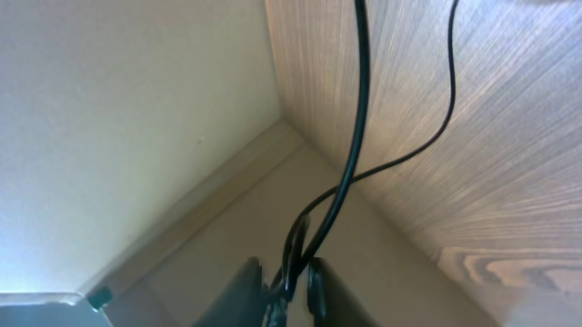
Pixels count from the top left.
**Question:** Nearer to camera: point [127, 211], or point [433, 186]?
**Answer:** Point [433, 186].

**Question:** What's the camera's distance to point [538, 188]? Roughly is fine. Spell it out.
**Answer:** Thirteen inches.

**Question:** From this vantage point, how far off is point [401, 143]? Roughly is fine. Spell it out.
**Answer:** Nineteen inches.

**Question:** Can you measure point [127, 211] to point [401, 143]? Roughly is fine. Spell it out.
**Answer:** Twenty-five inches.

